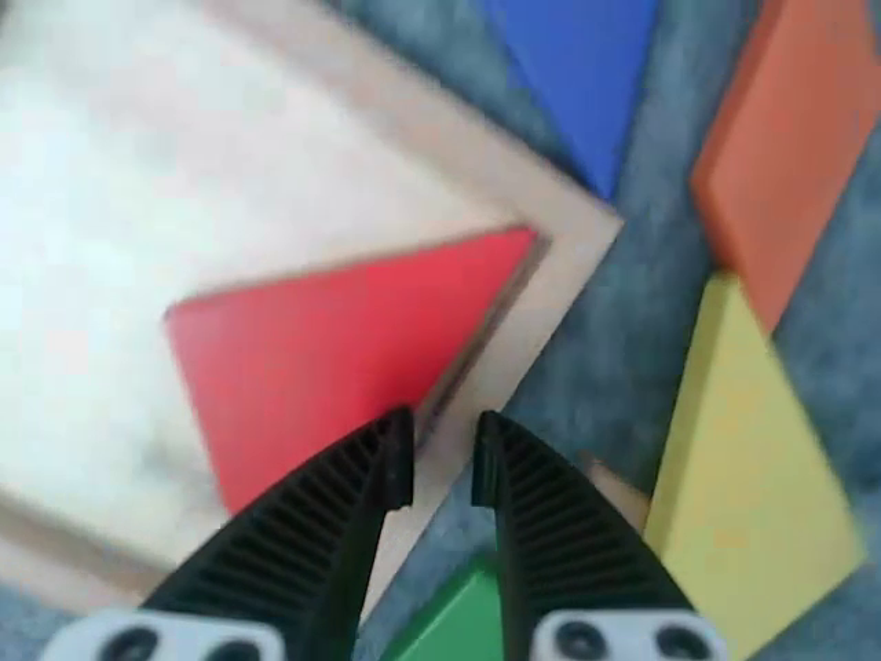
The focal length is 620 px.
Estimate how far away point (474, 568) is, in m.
0.13
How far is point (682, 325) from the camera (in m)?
0.13
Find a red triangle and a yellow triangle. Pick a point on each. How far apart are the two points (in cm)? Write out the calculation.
Red triangle: pixel (292, 361), depth: about 12.2 cm
Yellow triangle: pixel (750, 526), depth: about 12.5 cm
Gap across the image: about 9.7 cm
Depth gap = 12.5 - 12.2 = 0.3 cm
Distance = sqrt(gap across the image^2 + depth gap^2) = sqrt(9.7^2 + 0.3^2) = 9.7 cm
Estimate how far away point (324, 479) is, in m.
0.10
